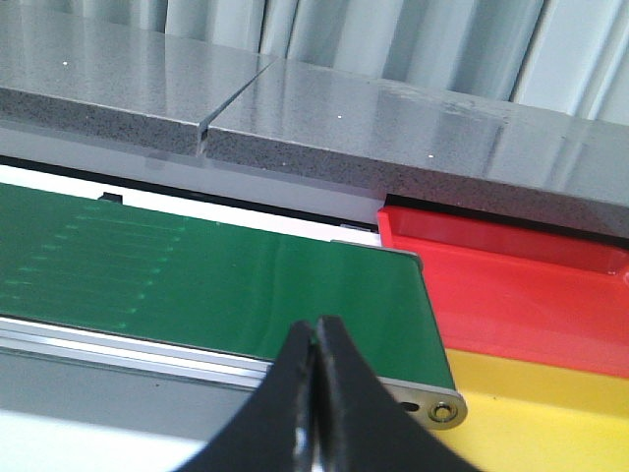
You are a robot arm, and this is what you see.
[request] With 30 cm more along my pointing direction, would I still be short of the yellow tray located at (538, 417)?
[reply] No.
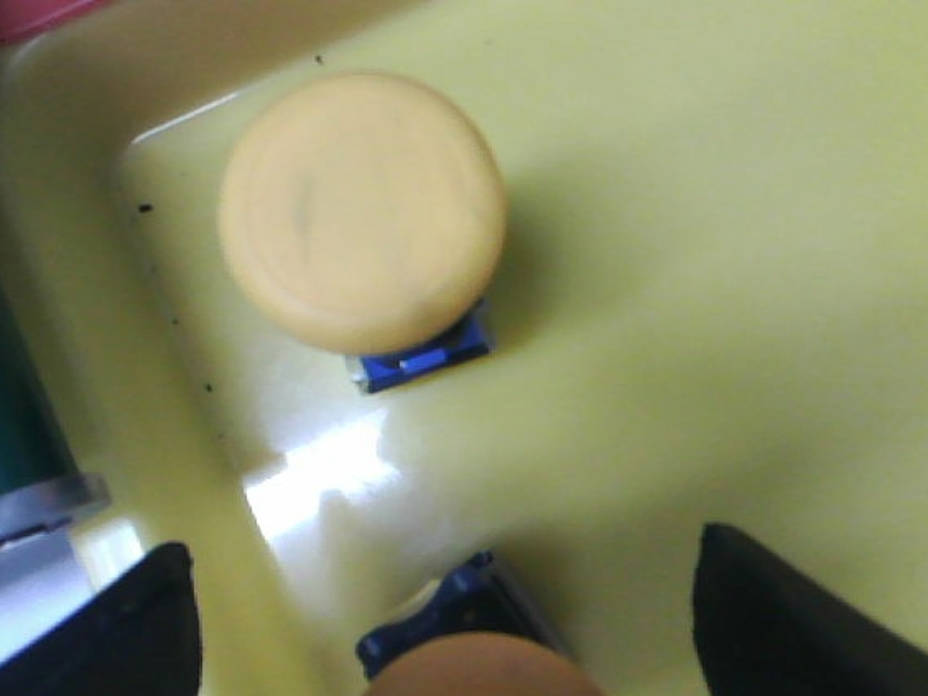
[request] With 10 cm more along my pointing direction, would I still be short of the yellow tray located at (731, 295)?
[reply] No.
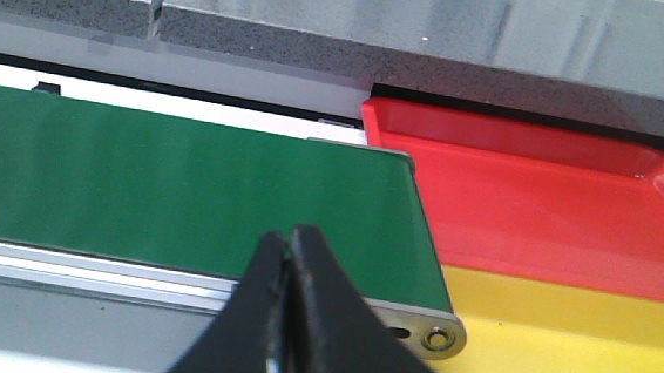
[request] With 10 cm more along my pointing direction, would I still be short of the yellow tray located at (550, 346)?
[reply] Yes.
